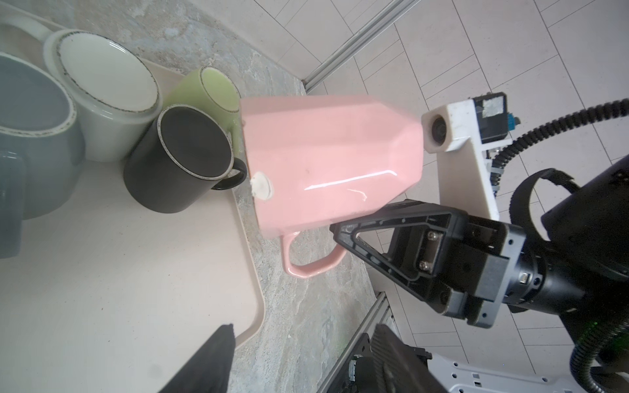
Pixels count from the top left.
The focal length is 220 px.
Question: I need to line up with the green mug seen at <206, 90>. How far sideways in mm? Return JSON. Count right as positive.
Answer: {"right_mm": -105}

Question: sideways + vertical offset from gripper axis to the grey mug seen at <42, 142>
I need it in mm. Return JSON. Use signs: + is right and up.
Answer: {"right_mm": -155, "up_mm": 63}

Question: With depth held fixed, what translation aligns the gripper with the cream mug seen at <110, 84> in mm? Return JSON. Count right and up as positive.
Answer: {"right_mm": -164, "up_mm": 94}

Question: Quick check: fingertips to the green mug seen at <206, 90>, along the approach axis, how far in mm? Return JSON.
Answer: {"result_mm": 214}

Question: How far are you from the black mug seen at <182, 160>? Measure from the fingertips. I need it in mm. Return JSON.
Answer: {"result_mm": 183}

